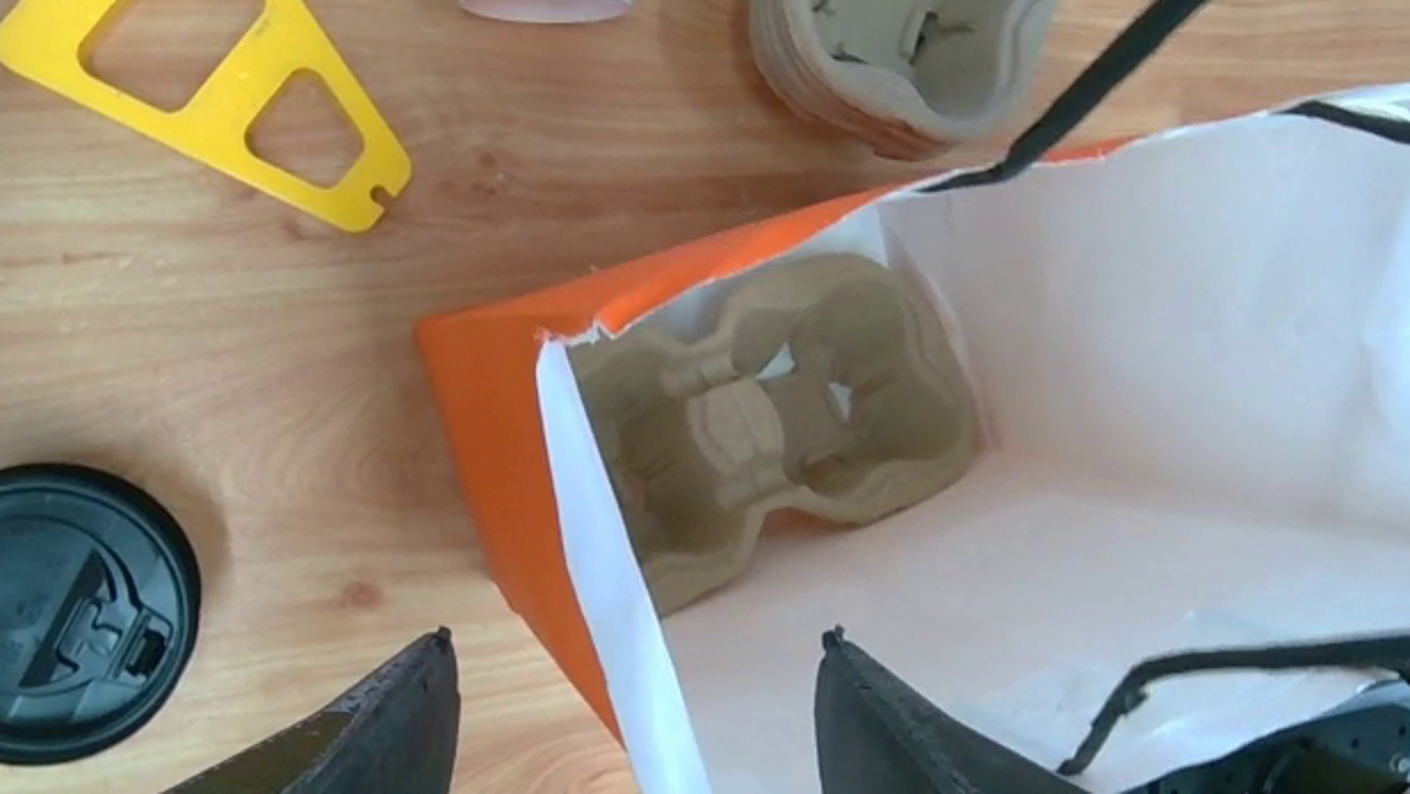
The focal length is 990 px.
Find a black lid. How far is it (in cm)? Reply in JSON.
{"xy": [33, 596], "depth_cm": 31.7}
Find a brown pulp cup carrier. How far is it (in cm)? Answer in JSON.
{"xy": [806, 414], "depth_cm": 43.0}
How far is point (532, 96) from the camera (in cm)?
38.3
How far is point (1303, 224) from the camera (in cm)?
24.5
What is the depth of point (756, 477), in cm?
36.6
